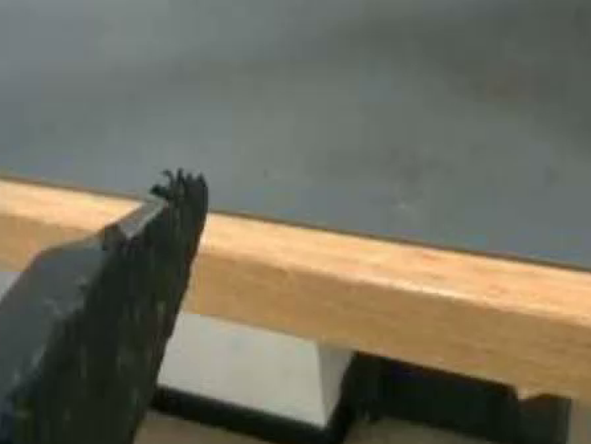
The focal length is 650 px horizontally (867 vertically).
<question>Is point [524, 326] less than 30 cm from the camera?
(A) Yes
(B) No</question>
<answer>(A)</answer>
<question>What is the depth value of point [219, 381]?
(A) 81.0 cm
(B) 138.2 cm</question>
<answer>(B)</answer>
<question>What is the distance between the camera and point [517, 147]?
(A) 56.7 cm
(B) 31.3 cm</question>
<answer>(B)</answer>
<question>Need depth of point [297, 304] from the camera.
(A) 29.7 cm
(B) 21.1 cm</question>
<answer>(A)</answer>
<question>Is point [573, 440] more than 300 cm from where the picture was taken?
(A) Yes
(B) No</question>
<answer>(B)</answer>
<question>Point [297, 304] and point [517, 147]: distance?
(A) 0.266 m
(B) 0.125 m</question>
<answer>(B)</answer>
